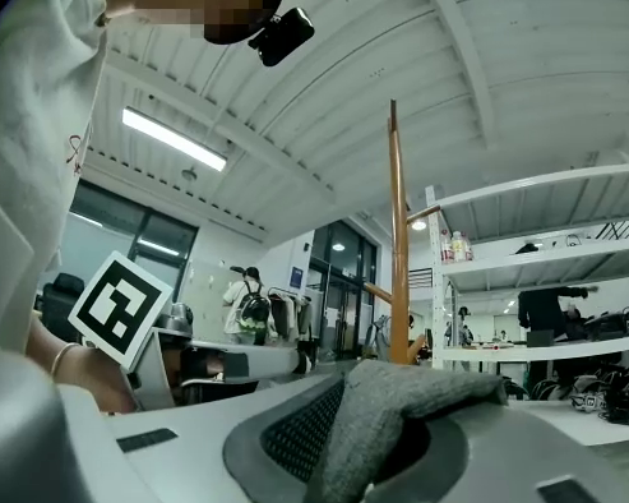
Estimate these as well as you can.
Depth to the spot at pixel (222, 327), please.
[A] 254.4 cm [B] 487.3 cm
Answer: [A]
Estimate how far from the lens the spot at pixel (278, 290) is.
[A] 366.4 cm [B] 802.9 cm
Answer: [A]
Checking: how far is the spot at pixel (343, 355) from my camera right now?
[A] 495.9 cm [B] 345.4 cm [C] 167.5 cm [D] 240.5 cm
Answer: [A]
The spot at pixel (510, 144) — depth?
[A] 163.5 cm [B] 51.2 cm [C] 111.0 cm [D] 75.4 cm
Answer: [C]
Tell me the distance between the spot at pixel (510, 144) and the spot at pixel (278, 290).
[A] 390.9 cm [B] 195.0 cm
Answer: [A]
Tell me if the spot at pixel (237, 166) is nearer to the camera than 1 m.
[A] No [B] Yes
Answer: [A]
